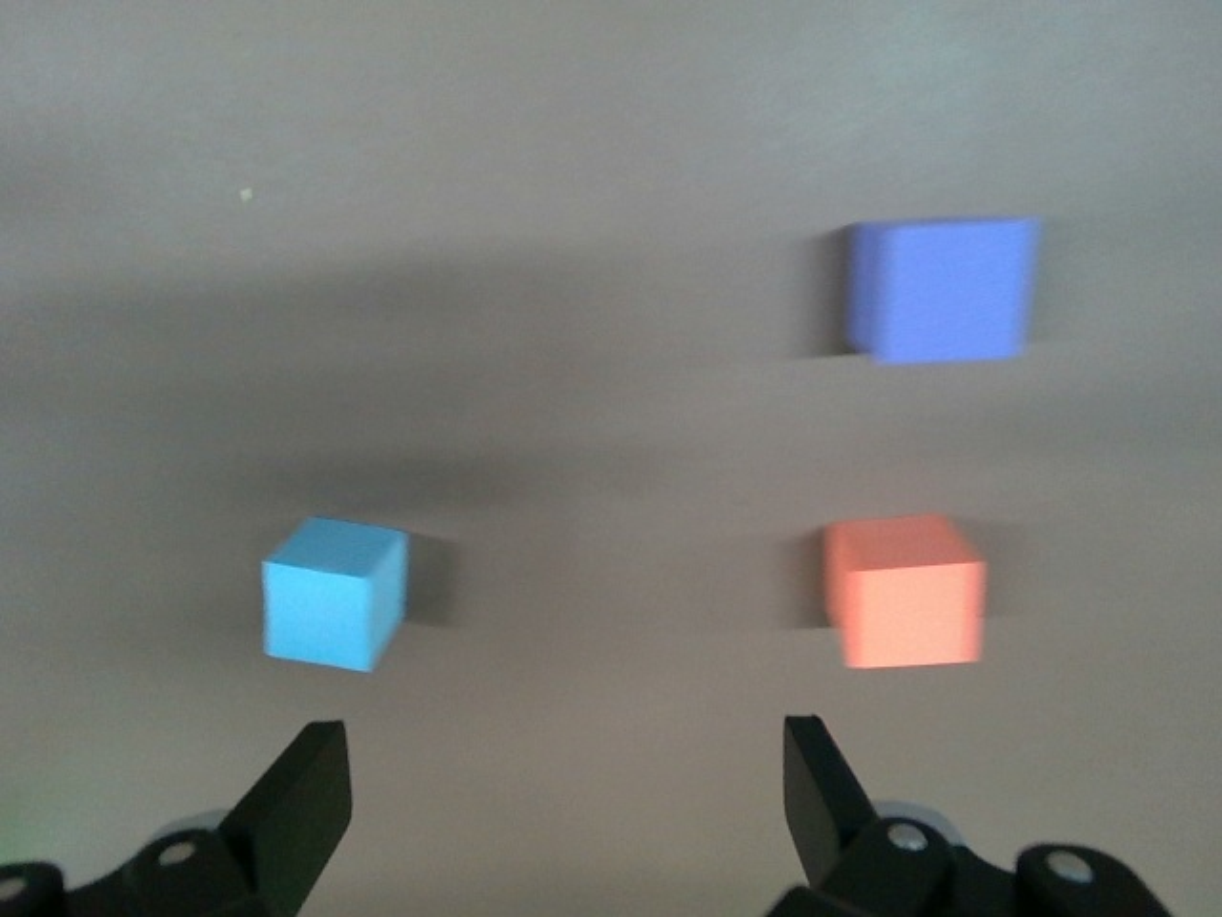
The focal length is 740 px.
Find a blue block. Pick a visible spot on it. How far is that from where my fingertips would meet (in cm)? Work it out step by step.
Where the fingertips would meet: at (567, 730), depth ≈ 16.4 cm
Blue block: at (337, 595), depth ≈ 39.8 cm
Forward = object depth − fingertip depth = 39.8 − 16.4 = 23.4 cm
Right of the fingertips ≈ -14.0 cm
Down from the fingertips ≈ 1.2 cm
Straight-line distance = √(forward² + right² + down²) = √(23.4² + (-14.0)² + 1.2²) = 27.3 cm
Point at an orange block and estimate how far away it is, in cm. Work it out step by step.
Position in the image: (907, 591)
Edge pixels: (901, 516), (911, 665)
Size in the image = √((911 − 901)² + (665 − 516)²) = 149 px
Physical size ≈ 8.3 cm
Depth = focal length × physical size ÷ size in the image = 740 × 8.3 ÷ 149 = 41.2 cm
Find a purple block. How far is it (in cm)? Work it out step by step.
Position in the image: (944, 289)
Edge pixels: (940, 220), (944, 361)
Size in the image = √((944 − 940)² + (361 − 220)²) = 141 px
Physical size ≈ 6.2 cm
Depth = focal length × physical size ÷ size in the image = 740 × 6.2 ÷ 141 = 32.5 cm
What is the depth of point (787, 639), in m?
0.461
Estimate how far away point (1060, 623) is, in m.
0.446
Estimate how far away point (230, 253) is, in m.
0.397
